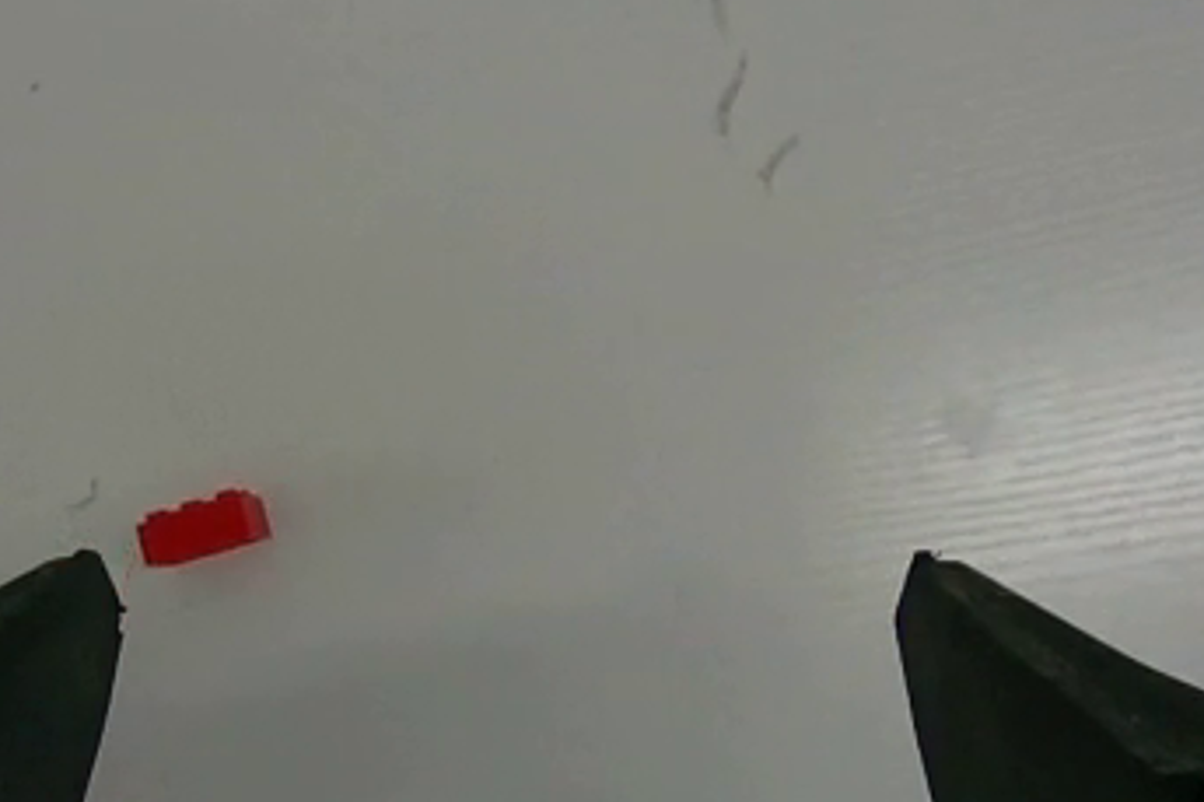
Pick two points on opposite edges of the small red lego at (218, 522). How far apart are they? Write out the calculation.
Physical size ≈ 2.7 cm
Edge pixels: (140, 546), (264, 509)
Size in pixels = √((264 − 140)² + (546 − 509)²) = 129 px
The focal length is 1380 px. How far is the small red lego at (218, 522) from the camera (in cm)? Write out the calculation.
Distance = focal length × physical size / size in pixels = 1380 × 2.7 / 129 = 28.9 cm
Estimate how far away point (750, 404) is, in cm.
29.4
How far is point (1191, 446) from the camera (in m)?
0.284
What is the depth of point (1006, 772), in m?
0.116
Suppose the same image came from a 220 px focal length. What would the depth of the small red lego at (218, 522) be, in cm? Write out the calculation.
Distance = focal length × physical size / size in pixels = 220 × 2.7 / 129 = 4.6 cm
